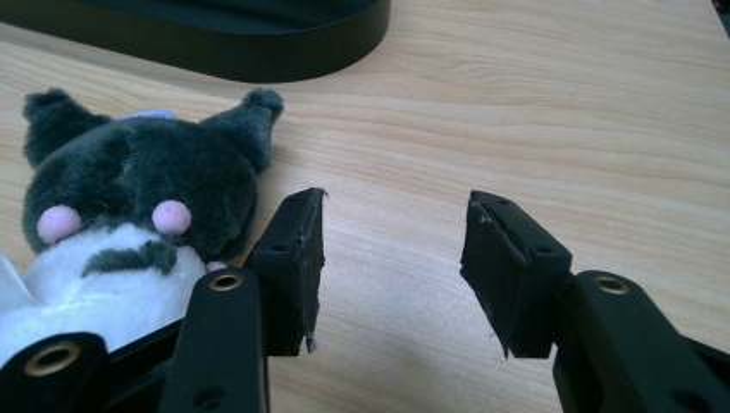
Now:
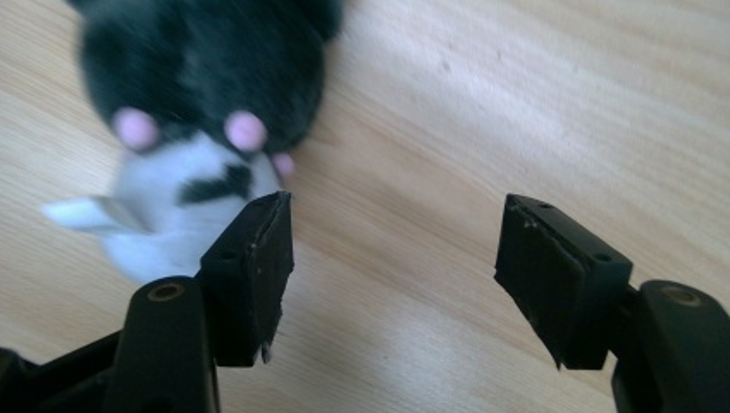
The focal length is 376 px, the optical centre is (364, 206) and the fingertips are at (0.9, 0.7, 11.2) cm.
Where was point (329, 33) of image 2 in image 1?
[260, 163]
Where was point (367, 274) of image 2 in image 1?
out of view
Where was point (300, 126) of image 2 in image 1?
[235, 230]
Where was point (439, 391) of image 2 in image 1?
out of view
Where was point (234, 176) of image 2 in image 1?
[154, 251]
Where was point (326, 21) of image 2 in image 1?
[257, 154]
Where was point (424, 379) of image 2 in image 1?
out of view
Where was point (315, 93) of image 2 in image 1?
[249, 203]
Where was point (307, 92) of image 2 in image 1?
[237, 196]
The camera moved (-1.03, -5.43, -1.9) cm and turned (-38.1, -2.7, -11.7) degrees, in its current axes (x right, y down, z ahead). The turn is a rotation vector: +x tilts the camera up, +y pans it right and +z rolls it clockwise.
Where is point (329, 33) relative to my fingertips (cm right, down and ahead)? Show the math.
In image 1: (260, 163)
Lens distortion: small
Without the rotation = (260, 163) rotated by (38.1, 2.7, 11.7) degrees = (289, -192)
Shift in y = -192 - 33 = -225 px
Pixels from centre = -192 - 206 = -398 px
Depth = (focal length * move down - pixels from centre * move ahead) / shift = (376 * (-5.43) - (-398) * (-1.9)) / (-225) = (-2041.68 - 756.2) / (-225) = -2797.88 / (-225) = 12.4 cm
Right of the camera = (x - centre x) * depth / focal length = (329 - 364) * 12.4 / 376 = -1.2 cm
Down from the camera = (y - centre y) * depth / focal length = (33 - 206) * 12.4 / 376 = -5.7 cm
From the fingertips = (right, down, depth) - fingertips = (-1.2, -5.7, 12.4) - (0.9, 0.7, 11.2) = (-2.1, -6.4, 1.2) cm
Between the fingers? no
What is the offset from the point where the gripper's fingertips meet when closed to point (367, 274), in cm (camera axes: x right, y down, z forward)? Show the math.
In image 1: out of view, so can't triangulate
Estimated depth ≈ 15.4 cm
Right of the camera = (x - centre x) * depth / focal length = (367 - 364) * 15.4 / 376 = 0.1 cm
Down from the camera = (y - centre y) * depth / focal length = (274 - 206) * 15.4 / 376 = 2.8 cm
From the fingertips = (right, down, depth) - fingertips = (0.1, 2.8, 15.4) - (0.9, 0.7, 11.2) = (-0.8, 2.1, 4.2) cm
Between the fingers? no
